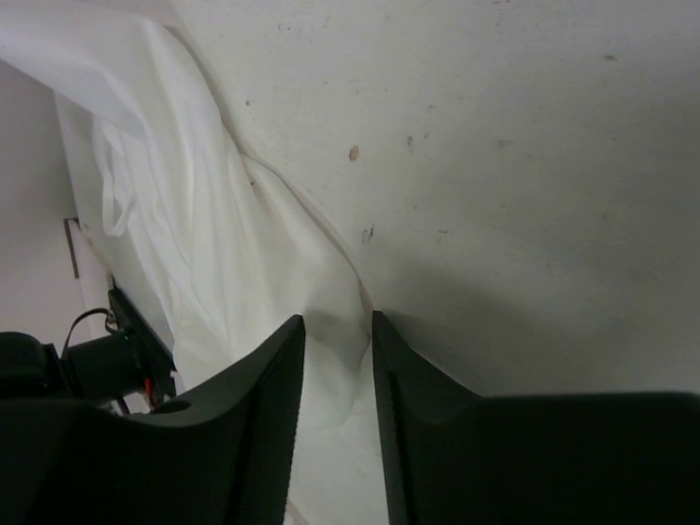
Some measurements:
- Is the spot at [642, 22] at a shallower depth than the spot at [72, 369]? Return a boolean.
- true
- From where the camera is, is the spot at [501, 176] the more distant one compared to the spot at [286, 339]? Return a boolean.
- false
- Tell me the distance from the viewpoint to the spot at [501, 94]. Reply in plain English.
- About 9.9 centimetres from the camera.
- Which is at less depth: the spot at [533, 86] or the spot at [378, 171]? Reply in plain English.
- That's the spot at [533, 86].
